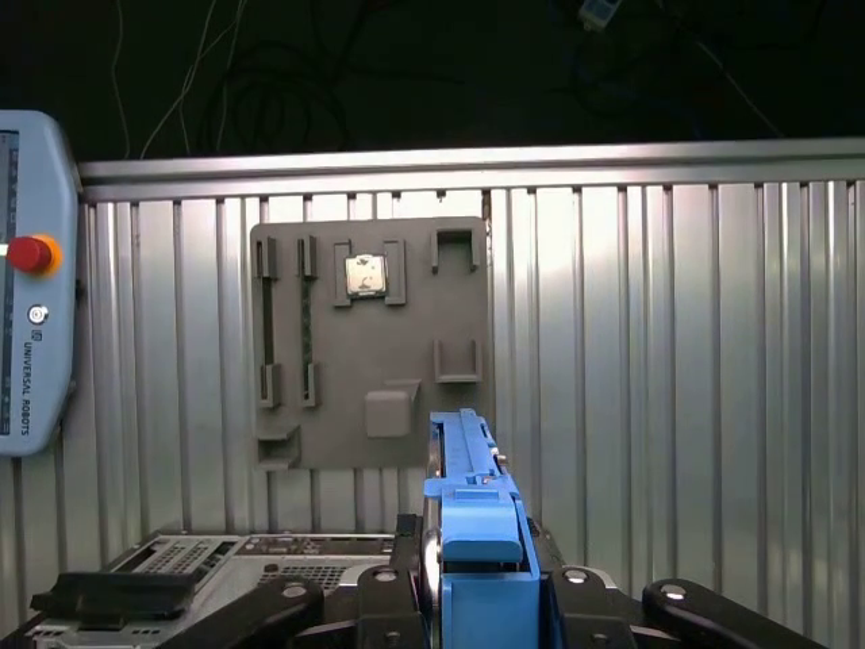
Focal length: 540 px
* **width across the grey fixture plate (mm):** 201
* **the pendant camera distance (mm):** 431
